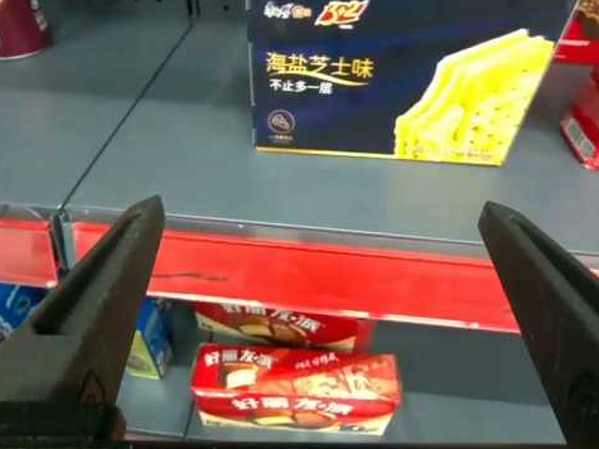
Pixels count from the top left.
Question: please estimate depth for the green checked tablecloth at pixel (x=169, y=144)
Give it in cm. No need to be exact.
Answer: I can't see the green checked tablecloth here.

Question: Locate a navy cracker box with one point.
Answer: (x=400, y=73)

